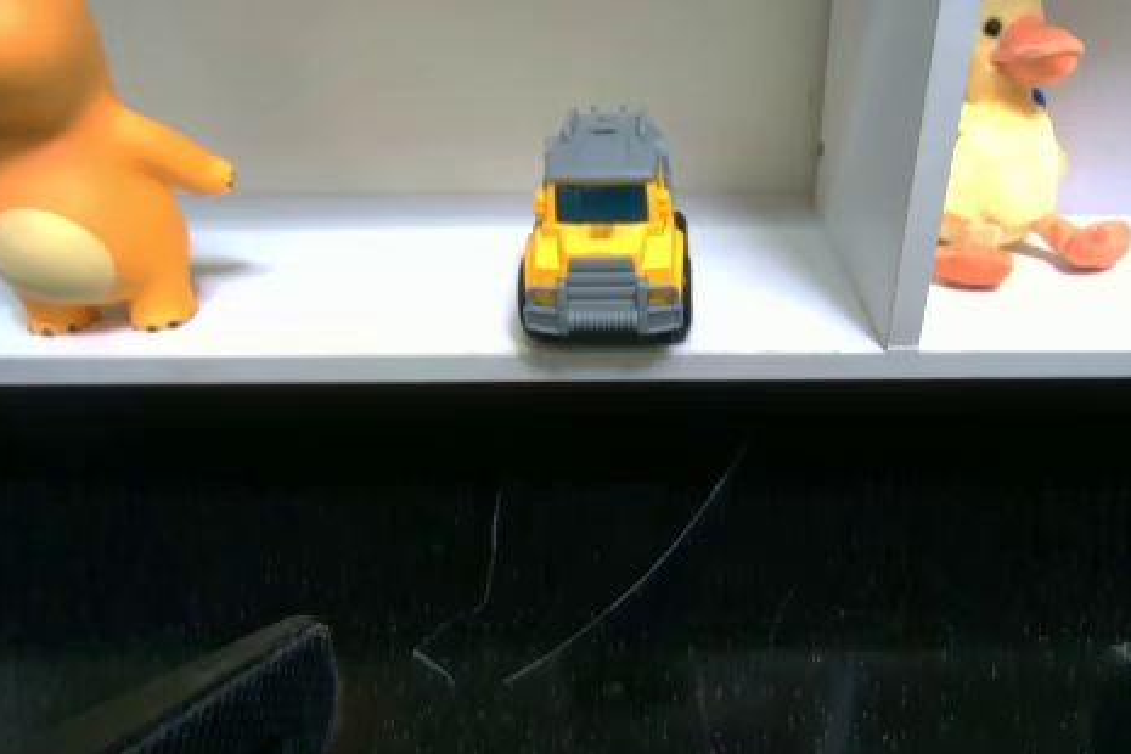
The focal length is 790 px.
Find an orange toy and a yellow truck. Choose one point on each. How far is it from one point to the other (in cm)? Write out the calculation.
Orange toy: pixel (57, 159), depth: about 26.8 cm
Yellow truck: pixel (609, 224), depth: about 28.2 cm
Difference in the image plane: about 19.0 cm
Depth difference = 28.2 - 26.8 = 1.4 cm
Distance = sqrt(difference in the image plane^2 + depth difference^2) = sqrt(19.0^2 + 1.4^2) = 19.1 cm
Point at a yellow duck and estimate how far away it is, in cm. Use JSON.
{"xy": [1017, 134], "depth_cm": 33.7}
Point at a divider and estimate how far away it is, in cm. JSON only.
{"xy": [886, 169], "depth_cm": 29.0}
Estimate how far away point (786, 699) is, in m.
0.276
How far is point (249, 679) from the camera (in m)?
0.093
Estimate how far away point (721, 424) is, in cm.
42.2
